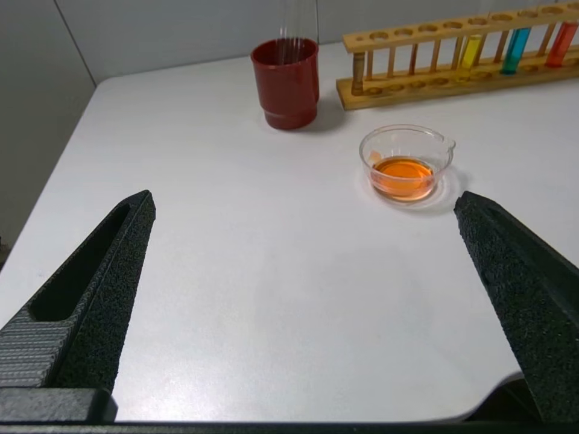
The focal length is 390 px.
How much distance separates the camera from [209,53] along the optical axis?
66.6 centimetres

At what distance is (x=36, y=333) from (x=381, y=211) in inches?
13.57

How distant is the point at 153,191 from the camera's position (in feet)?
1.45

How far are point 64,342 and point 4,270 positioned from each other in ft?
1.31

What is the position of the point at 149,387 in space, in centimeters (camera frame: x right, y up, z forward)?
(-10.4, -12.8, 28.5)

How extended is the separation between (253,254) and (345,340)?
0.386 ft

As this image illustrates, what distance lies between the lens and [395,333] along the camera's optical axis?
0.975 feet

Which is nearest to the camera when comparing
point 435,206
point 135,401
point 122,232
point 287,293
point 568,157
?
point 122,232

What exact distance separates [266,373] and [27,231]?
1.048ft

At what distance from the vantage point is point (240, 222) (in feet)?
1.29

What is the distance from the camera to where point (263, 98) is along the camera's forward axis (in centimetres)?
48.0

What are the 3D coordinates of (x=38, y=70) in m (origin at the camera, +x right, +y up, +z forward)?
(-0.445, 0.259, 0.663)

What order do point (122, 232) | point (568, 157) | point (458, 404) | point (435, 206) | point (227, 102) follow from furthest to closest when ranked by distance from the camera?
point (227, 102)
point (568, 157)
point (435, 206)
point (458, 404)
point (122, 232)

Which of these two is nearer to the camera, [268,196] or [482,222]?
[482,222]

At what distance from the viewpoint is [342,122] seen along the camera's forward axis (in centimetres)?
49.3

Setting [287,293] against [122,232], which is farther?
[287,293]

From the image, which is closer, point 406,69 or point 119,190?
point 119,190

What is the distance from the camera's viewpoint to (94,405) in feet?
0.20

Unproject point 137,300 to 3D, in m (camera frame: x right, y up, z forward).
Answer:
(-0.136, -0.074, 0.340)

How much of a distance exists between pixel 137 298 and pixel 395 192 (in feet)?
0.85

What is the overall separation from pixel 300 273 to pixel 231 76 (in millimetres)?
394

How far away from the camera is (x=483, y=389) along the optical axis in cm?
26.4

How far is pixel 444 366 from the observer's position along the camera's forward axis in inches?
10.90
